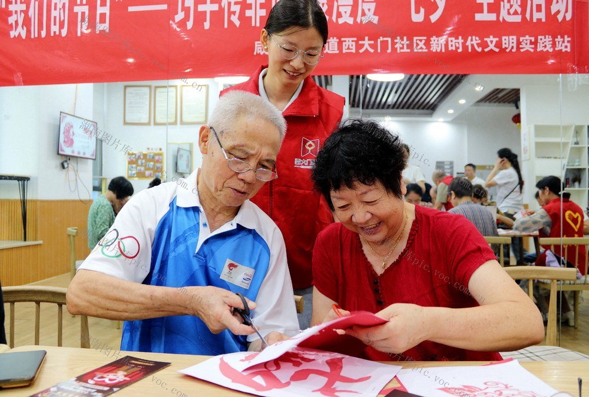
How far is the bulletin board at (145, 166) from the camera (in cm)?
310.9
